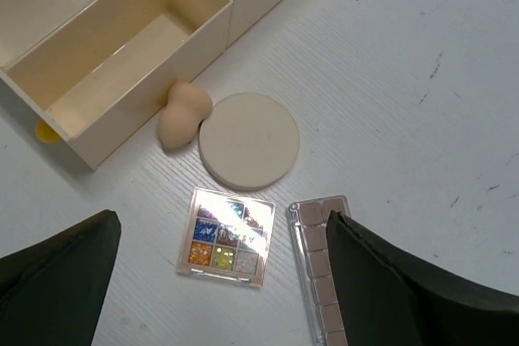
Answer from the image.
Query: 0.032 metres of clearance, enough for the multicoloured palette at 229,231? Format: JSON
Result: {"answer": false}
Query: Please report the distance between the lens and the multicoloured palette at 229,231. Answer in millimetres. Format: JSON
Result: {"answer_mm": 328}
